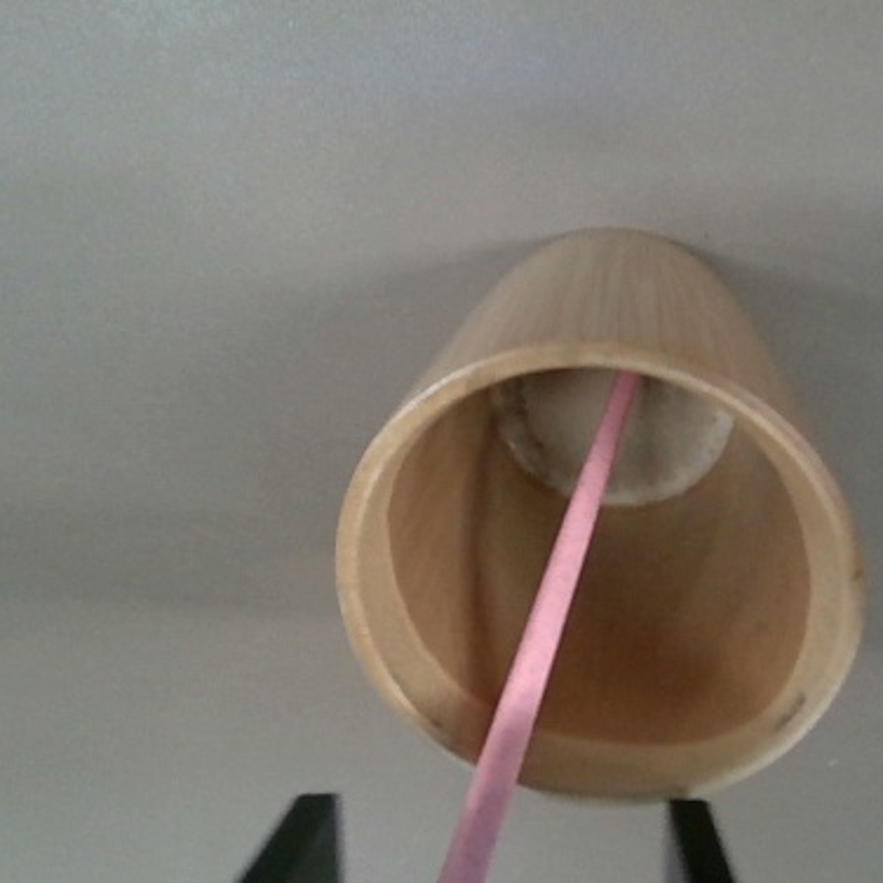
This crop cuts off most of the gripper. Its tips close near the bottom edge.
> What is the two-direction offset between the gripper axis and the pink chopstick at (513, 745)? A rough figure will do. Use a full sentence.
Aiming the tool tip at the pink chopstick at (513, 745) without moving forward requires 0.00 m to the right and 0.02 m up.
